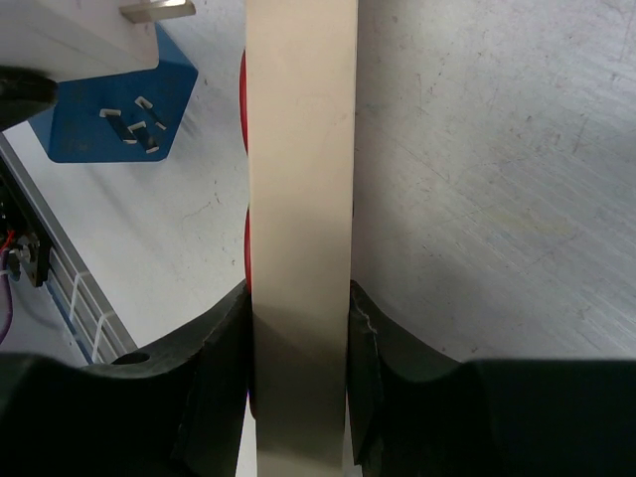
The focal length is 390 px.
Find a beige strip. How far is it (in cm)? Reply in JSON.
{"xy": [301, 40], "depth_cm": 9.5}
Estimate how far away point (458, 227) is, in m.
0.12
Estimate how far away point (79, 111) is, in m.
0.17
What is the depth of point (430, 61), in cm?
12.1
